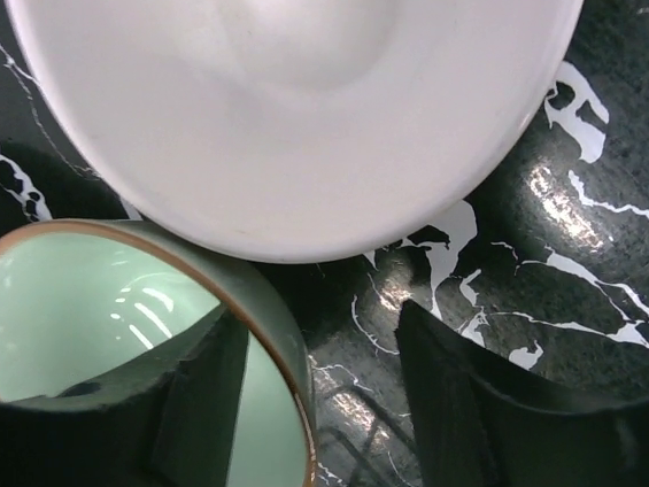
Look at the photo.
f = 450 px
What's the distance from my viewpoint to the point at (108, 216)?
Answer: Estimated at 18.8 centimetres.
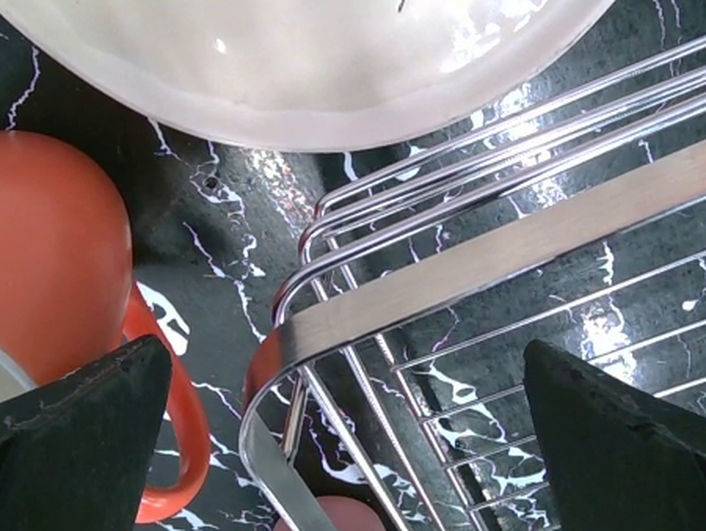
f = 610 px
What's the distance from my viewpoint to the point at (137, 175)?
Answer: Estimated at 20.2 centimetres.
